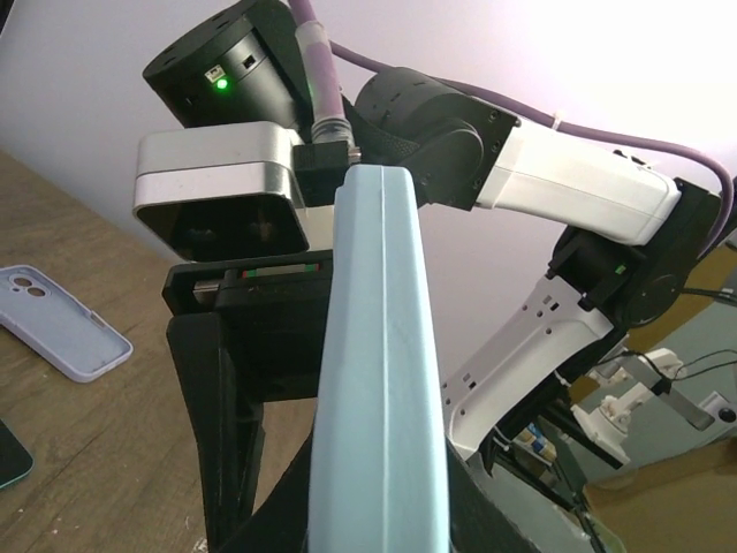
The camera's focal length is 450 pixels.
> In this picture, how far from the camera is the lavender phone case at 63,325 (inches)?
Maybe 17.9 in.
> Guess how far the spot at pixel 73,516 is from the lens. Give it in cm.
I'd estimate 32.9 cm.
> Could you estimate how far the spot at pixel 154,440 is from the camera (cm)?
42.3 cm or so.
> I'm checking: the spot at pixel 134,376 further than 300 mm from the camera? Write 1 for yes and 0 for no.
1
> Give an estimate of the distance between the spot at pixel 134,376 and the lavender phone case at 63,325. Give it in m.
~0.086 m
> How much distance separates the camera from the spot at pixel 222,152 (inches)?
Roughly 4.8 in.
